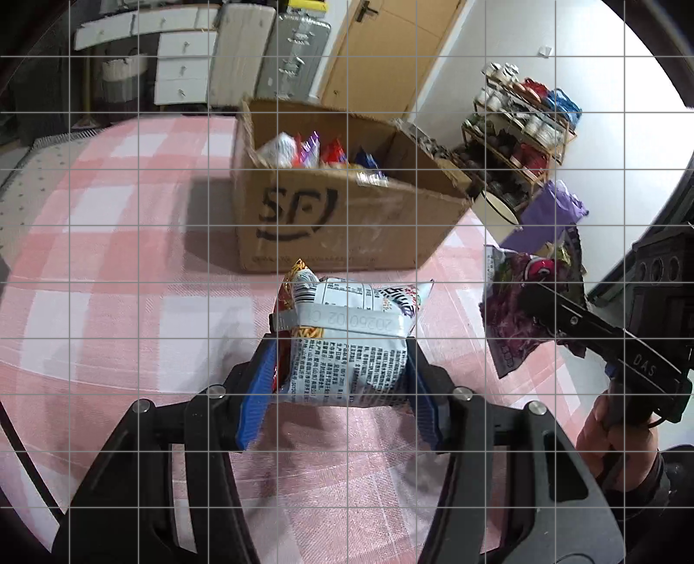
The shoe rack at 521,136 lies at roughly 60 inches from the camera.
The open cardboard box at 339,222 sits 8 inches from the camera.
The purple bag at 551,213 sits 52 inches from the camera.
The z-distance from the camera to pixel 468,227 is 18 inches.
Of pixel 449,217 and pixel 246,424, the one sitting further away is pixel 449,217.
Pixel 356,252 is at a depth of 10 inches.
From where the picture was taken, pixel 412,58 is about 84 inches away.
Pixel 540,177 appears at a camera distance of 58 inches.
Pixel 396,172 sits 13 inches from the camera.
